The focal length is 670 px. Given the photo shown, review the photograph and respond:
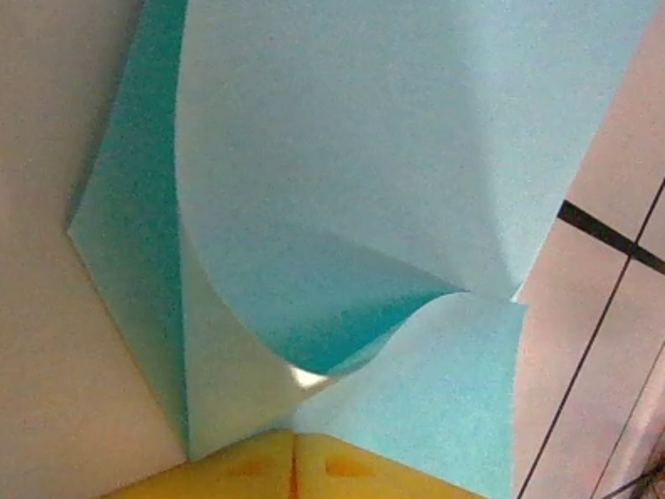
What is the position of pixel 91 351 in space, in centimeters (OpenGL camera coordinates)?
(-2.3, -1.0, -6.3)

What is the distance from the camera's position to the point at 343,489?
7.4cm

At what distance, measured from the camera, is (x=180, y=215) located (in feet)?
0.211

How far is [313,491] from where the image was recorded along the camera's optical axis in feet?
0.240

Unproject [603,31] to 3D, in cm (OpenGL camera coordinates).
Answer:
(4.8, 3.9, -11.9)

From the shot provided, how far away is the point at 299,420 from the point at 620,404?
0.197 meters

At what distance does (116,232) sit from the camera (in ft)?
0.195

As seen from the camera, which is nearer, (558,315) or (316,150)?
(316,150)

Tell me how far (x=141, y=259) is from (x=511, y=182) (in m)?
0.072

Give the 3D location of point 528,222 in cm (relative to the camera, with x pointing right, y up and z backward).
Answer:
(3.6, 0.5, -12.6)

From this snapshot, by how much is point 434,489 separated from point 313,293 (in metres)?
0.027

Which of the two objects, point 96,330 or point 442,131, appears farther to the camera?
point 442,131

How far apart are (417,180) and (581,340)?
0.370 ft

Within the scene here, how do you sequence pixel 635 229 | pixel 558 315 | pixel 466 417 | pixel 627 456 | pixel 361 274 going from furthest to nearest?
pixel 627 456
pixel 635 229
pixel 558 315
pixel 466 417
pixel 361 274

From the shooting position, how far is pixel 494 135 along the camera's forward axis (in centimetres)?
10.5

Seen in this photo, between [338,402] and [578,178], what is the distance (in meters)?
0.073

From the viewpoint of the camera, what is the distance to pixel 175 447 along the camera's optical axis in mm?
77

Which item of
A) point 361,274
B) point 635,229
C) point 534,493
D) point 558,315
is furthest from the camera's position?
point 534,493

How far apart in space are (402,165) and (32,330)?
5.2 centimetres

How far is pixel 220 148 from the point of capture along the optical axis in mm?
65

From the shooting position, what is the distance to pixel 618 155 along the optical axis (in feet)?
0.500

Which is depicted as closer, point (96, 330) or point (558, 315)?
point (96, 330)

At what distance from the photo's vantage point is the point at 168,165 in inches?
2.40
